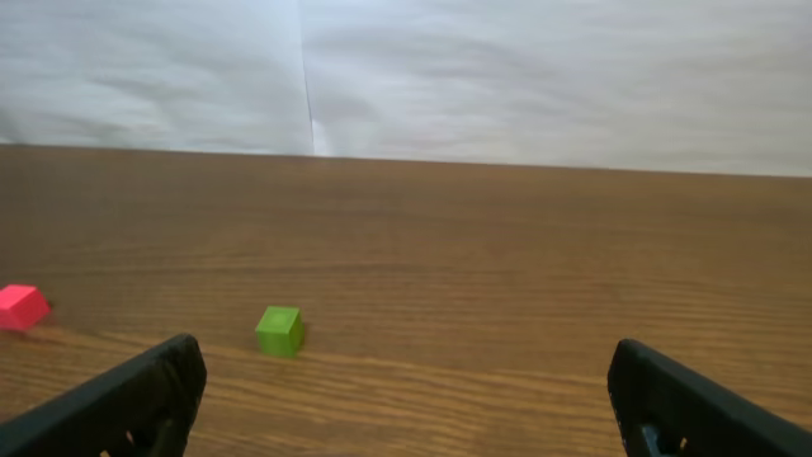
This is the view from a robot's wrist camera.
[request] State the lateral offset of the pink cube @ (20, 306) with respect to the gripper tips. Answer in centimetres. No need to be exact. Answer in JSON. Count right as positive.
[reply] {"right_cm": -32}
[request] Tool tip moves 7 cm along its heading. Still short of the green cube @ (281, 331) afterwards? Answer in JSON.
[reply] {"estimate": true}
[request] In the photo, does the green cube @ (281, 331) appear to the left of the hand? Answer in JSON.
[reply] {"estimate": true}
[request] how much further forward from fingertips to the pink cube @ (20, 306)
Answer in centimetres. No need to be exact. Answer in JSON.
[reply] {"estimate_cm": 19}
